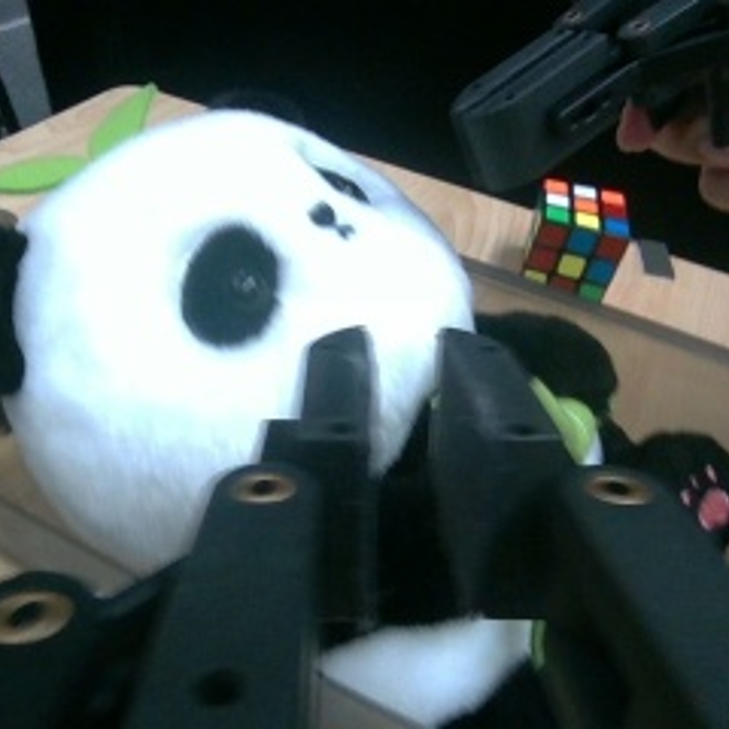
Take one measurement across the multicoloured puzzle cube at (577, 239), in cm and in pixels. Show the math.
Actual size ≈ 5.4 cm
Edge pixels: (538, 229), (624, 251)
Apparent size = √((624 − 538)² + (251 − 229)²) = 89 px
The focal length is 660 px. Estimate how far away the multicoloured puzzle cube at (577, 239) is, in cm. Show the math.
Depth = focal length × actual size ÷ apparent size = 660 × 5.4 ÷ 89 = 40.0 cm
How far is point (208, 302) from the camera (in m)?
0.145
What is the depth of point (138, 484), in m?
0.134
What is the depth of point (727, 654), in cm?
4.9
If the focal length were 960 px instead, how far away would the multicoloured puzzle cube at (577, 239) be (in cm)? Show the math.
Depth = focal length × actual size ÷ apparent size = 960 × 5.4 ÷ 89 = 58.2 cm
